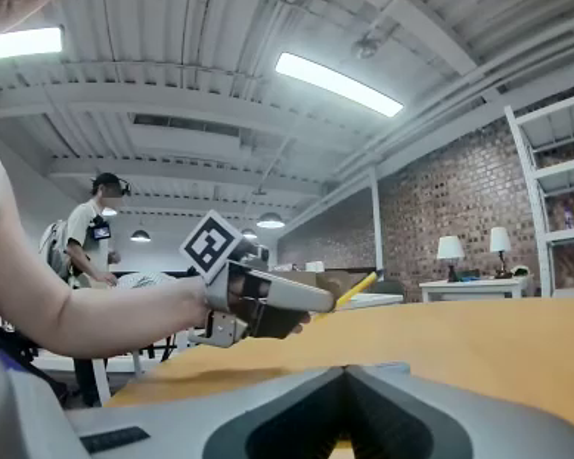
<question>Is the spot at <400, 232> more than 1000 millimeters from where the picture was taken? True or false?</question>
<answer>true</answer>
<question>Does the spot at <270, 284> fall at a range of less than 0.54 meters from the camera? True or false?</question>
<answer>true</answer>
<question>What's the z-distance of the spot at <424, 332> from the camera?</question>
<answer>From the viewpoint of this photo, the spot at <424, 332> is 36.3 centimeters away.</answer>
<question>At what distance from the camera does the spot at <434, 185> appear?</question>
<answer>The spot at <434, 185> appears at a camera distance of 225.2 centimeters.</answer>
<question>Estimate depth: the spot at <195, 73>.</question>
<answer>Measured from the camera, the spot at <195, 73> is 215.8 centimeters away.</answer>
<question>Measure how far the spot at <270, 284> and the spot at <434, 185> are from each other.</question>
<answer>The 3D distance between the spot at <270, 284> and the spot at <434, 185> comes to 272.7 centimeters.</answer>
